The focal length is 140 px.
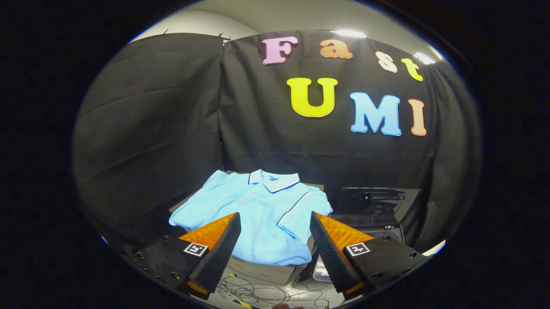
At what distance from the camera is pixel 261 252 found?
190mm

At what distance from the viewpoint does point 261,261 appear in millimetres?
178

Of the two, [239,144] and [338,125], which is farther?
[239,144]

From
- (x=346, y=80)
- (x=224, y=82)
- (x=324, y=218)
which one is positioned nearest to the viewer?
(x=324, y=218)

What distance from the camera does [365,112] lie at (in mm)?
722

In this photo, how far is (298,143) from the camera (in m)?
0.93

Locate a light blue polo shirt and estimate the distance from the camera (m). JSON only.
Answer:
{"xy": [262, 210], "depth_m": 0.298}

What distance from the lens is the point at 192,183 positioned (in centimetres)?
78.7

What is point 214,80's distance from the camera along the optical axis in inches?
29.34

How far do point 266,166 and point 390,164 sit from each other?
895 mm

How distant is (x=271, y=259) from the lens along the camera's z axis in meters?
0.17

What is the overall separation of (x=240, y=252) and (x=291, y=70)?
107.0 cm

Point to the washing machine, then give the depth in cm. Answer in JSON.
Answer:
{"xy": [378, 214], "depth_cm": 40.6}

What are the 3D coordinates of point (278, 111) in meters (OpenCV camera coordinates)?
(-0.005, -0.371, 0.872)

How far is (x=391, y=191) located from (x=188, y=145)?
3.393 feet

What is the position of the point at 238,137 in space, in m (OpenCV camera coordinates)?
(-0.275, -0.175, 0.912)

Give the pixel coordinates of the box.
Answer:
(262, 270)

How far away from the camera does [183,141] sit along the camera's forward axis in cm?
70.3

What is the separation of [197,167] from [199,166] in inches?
0.64

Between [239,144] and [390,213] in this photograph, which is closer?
[390,213]
